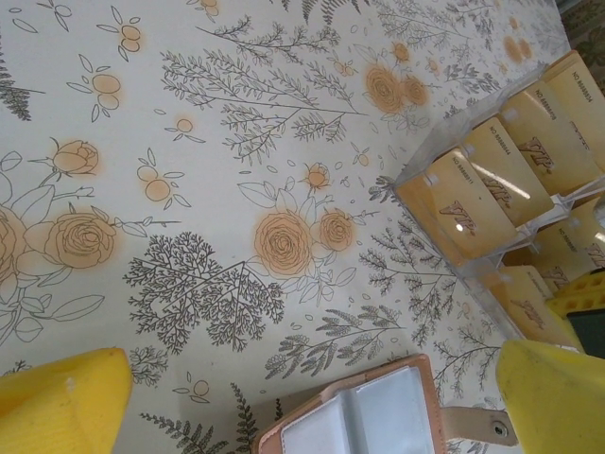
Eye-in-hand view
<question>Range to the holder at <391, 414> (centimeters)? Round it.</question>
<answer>about 23 centimeters</answer>
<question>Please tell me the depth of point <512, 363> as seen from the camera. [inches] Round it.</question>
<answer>about 3 inches</answer>
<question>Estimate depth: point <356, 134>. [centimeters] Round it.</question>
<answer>about 28 centimeters</answer>
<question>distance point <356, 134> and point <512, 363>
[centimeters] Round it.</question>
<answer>about 22 centimeters</answer>
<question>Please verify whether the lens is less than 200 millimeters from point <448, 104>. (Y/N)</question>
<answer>N</answer>
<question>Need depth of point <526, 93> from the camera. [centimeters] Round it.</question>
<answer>about 25 centimeters</answer>
